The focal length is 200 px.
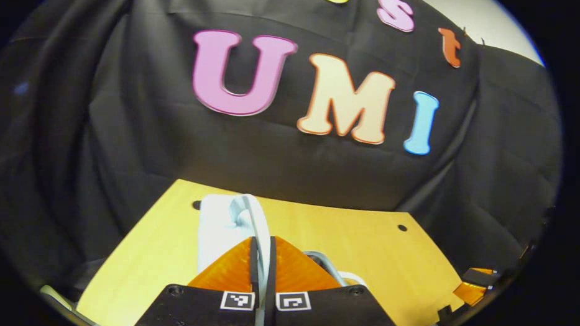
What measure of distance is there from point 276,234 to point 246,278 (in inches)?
20.68

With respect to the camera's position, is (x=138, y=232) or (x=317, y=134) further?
(x=317, y=134)

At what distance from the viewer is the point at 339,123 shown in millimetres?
636

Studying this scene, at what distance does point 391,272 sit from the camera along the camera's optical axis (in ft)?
1.560

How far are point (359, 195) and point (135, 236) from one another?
2.670 feet

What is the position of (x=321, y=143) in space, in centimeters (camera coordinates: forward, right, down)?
(66.2, 10.6, -7.5)

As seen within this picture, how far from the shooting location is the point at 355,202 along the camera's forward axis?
80.8 cm

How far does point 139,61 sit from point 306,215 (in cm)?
88.2

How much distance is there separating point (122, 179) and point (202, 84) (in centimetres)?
57.5

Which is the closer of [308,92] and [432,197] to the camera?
[308,92]

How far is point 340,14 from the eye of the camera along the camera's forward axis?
48.6 centimetres

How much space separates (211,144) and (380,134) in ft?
1.972

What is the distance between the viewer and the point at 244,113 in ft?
1.950

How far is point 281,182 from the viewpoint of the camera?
2.386ft

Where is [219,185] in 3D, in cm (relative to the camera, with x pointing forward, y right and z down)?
(72.8, -26.9, 10.3)

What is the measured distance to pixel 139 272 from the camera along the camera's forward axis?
0.924 ft

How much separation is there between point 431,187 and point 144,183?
1.300 metres

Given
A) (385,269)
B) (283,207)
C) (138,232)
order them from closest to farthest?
(138,232), (385,269), (283,207)

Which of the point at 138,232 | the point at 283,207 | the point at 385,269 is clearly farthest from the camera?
the point at 283,207

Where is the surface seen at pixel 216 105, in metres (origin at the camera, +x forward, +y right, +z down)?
(0.574, -0.231, -0.206)

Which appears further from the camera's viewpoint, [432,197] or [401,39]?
[432,197]

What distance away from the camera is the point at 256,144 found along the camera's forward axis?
649mm

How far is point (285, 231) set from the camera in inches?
23.47
